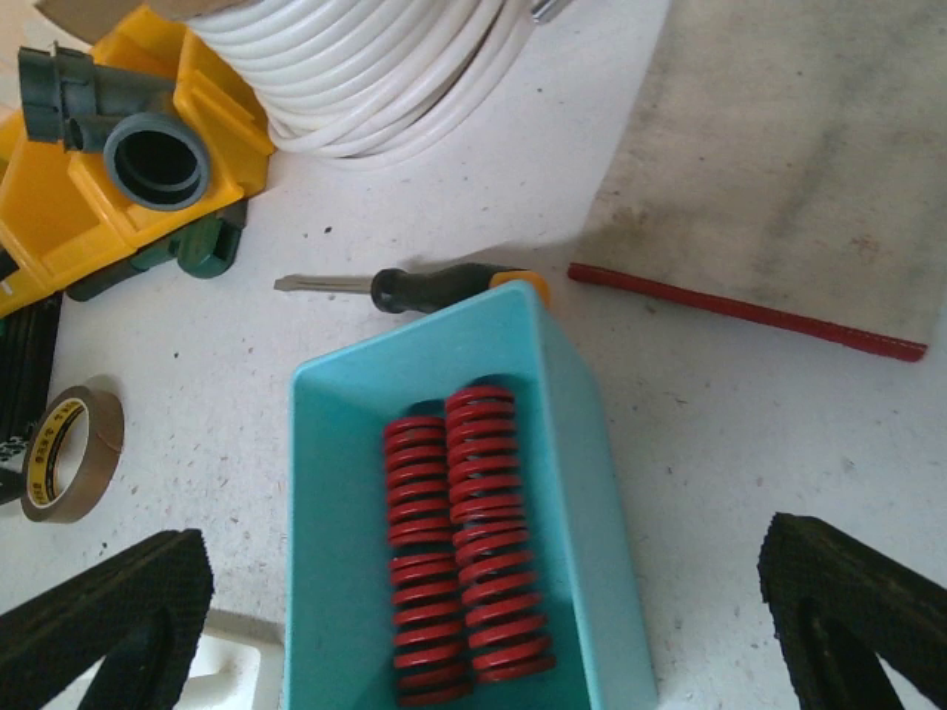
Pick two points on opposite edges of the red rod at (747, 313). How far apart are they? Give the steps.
True size ≈ 12.8 cm
Opposite edges: (569, 271), (923, 355)
Apparent size = √((923 − 569)² + (355 − 271)²) = 364 px
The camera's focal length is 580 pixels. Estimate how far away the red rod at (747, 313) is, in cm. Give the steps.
Distance = focal length × true size / apparent size = 580 × 12.8 / 364 = 20.4 cm
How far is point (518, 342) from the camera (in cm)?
21.9
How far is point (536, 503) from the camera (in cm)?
23.1
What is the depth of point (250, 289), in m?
0.383
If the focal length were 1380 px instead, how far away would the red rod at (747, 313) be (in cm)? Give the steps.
Distance = focal length × true size / apparent size = 1380 × 12.8 / 364 = 48.5 cm
